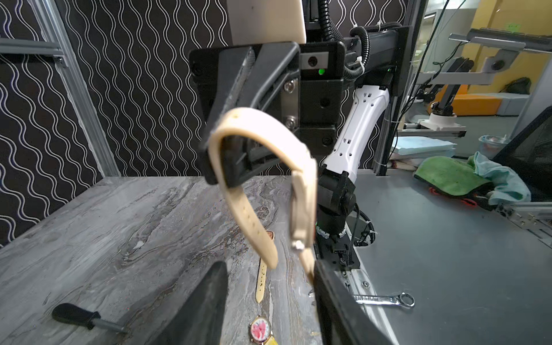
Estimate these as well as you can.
Wrist camera up/down from the tool axis toward the hanging watch located at (303,203): up
range to the hanging watch located at (303,203) (mm): 58
left/right shift for the hanging watch located at (303,203) (mm): 9 to the right
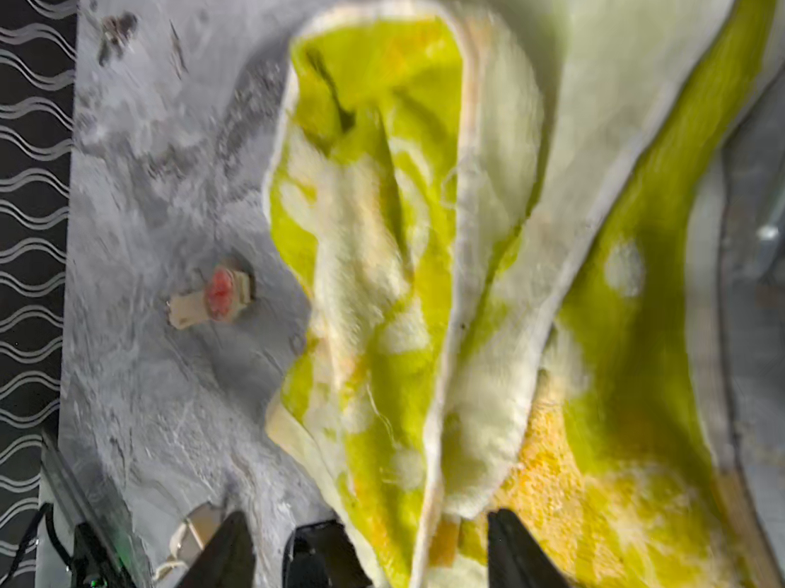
Wrist camera up/down from the tool axis toward the yellow-green towel located at (448,238): up
range to the red dial located at (221,292) (mm): 280
left/right shift for the yellow-green towel located at (448,238) (mm): 23 to the right
